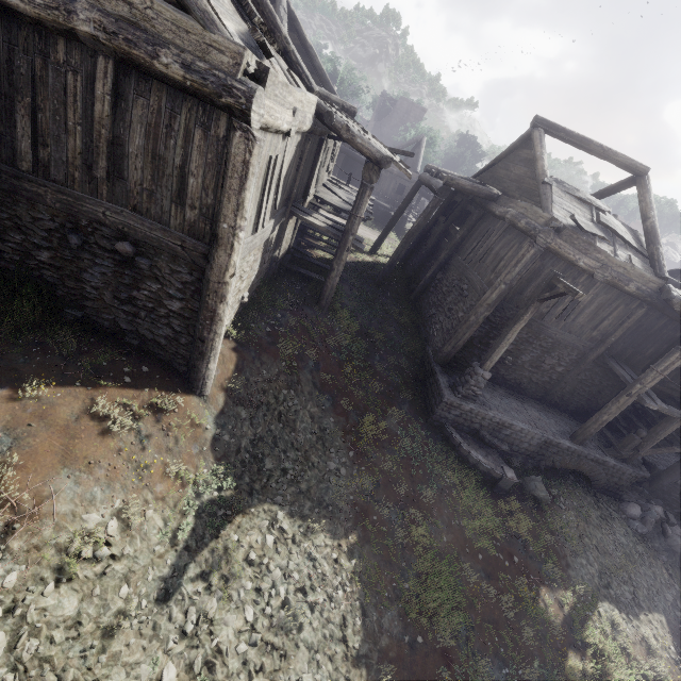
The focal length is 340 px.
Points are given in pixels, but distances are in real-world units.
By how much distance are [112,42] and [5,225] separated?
372 cm

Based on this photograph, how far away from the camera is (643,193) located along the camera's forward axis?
43.4ft

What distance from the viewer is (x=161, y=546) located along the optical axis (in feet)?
19.1

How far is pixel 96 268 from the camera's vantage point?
6.30 m

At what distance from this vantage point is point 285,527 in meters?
7.36

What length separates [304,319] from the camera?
11008 millimetres

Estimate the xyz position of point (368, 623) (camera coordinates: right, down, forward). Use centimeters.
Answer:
(57, 567, 683)

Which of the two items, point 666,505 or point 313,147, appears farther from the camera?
point 666,505

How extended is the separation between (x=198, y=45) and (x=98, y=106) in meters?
1.75

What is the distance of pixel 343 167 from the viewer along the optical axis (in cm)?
2956

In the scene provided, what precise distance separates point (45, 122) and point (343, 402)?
8.76 m

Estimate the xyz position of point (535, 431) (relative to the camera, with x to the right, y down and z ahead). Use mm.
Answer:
(6707, 3125, 11695)

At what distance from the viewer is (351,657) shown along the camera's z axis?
20.7 feet

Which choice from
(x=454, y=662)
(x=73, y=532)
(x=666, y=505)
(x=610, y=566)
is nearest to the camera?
(x=73, y=532)

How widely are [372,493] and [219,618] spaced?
13.9 ft

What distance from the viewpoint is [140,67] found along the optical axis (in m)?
4.80

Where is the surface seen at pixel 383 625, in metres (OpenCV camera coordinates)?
(0.88, 5.78, 6.92)

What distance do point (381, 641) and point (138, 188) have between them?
9.42 meters

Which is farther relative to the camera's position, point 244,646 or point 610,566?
point 610,566

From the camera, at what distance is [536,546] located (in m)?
9.98

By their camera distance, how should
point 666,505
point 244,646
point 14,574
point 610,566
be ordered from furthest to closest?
point 666,505
point 610,566
point 244,646
point 14,574

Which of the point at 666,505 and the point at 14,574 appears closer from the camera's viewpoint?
the point at 14,574

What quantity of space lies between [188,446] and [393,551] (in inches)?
209
